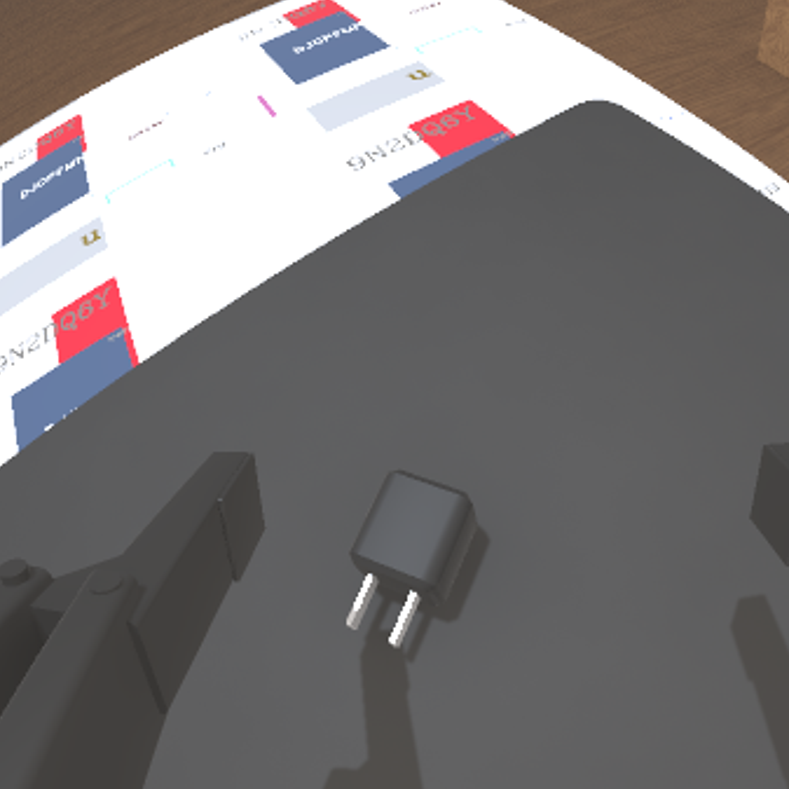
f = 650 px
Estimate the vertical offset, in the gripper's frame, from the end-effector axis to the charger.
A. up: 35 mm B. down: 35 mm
B
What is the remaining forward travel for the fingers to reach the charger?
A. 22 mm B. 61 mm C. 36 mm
C
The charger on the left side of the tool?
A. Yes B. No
A
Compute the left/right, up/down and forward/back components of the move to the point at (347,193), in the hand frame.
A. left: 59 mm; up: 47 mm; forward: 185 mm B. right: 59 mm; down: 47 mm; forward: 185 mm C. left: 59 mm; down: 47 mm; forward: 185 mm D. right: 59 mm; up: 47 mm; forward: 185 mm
A
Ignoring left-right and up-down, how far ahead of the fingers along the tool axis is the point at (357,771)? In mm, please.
7 mm.
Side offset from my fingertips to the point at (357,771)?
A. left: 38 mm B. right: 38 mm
A
